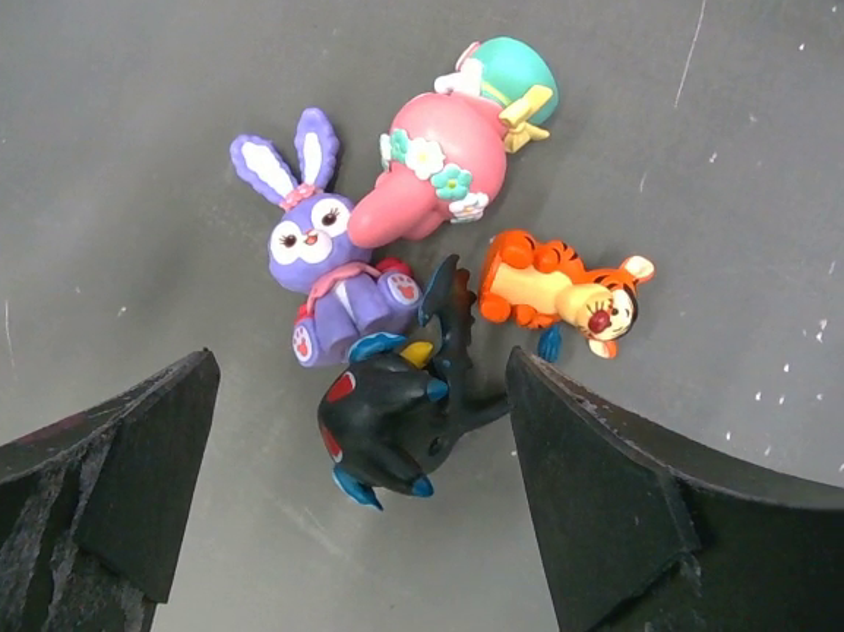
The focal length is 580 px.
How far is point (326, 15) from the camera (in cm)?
22.0
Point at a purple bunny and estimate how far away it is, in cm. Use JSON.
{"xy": [357, 302], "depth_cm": 17.4}
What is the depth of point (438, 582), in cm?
19.1
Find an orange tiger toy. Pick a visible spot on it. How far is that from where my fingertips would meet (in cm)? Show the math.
Where the fingertips would meet: pixel (361, 363), depth ≈ 14.9 cm
Orange tiger toy: pixel (537, 284), depth ≈ 17.5 cm
Ahead = object depth − fingertip depth = 17.5 − 14.9 = 2.6 cm
Right of the fingertips ≈ 5.3 cm
Down from the fingertips ≈ -2.0 cm
Distance = √(ahead² + right² + down²) = √(2.6² + 5.3² + (-2.0)²) = 6.2 cm
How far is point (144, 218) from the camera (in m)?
0.223
